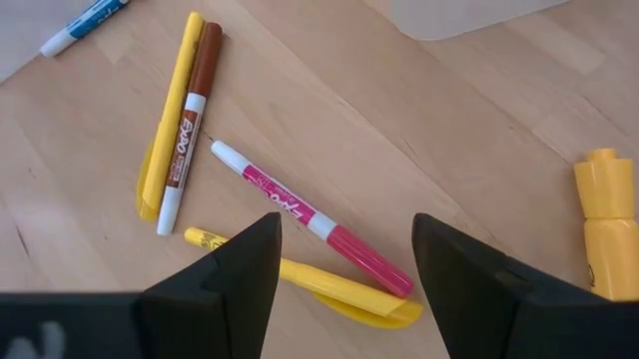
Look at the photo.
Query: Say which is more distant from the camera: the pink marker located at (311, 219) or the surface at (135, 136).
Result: The surface at (135, 136) lies farther out.
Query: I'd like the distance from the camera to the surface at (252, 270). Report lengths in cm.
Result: Roughly 7.0 centimeters from the viewpoint.
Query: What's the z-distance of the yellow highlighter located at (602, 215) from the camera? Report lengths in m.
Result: Its depth is about 0.128 meters.
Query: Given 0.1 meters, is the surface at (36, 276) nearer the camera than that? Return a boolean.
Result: False
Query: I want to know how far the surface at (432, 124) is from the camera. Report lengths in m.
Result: About 0.164 meters from the camera.
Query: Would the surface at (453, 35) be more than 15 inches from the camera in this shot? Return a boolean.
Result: False
